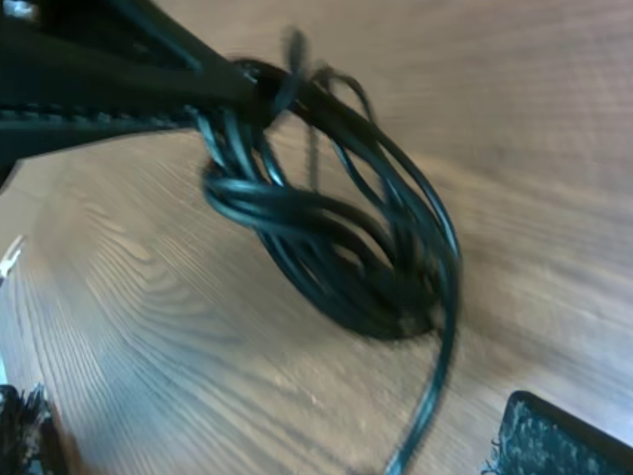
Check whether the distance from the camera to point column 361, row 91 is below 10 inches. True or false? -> False.
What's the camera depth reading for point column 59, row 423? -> 18.2 inches.
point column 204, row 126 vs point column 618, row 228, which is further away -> Point column 618, row 228.
